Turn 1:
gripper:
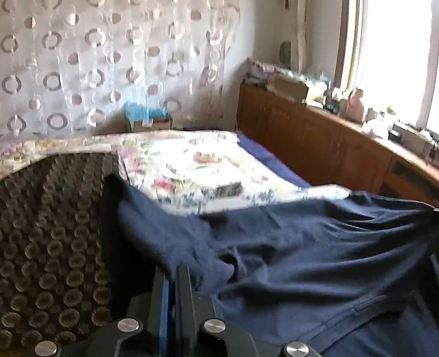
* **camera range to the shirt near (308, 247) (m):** 0.3
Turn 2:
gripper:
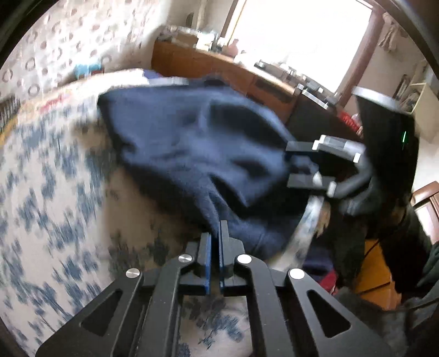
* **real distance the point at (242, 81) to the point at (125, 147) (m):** 1.3
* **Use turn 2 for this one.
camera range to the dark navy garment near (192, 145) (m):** 0.2
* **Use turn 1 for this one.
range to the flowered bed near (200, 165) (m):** 1.2
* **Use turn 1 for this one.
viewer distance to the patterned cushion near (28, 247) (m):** 0.2
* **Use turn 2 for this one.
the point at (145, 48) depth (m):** 1.4
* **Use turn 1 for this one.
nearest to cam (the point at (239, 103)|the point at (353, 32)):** point at (353, 32)
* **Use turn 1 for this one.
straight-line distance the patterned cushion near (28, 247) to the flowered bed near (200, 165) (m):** 1.0
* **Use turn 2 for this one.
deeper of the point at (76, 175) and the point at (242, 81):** point at (242, 81)
